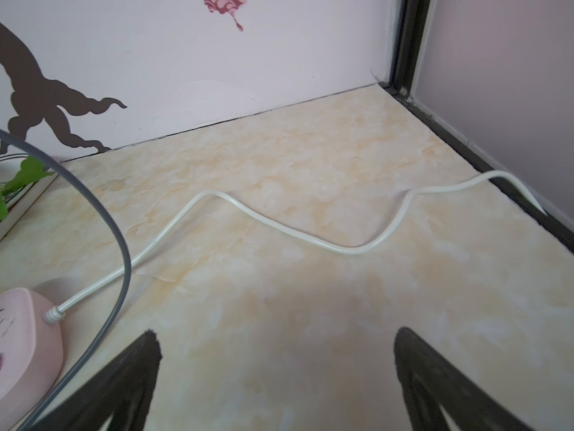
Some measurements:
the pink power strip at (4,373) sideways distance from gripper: Left by 181 millimetres
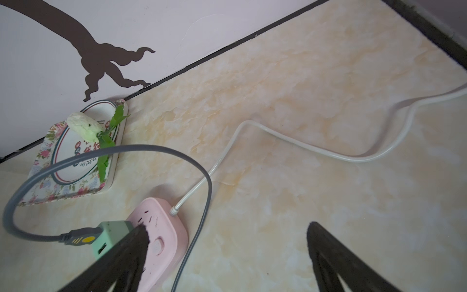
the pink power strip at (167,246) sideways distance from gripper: Left by 79 millimetres
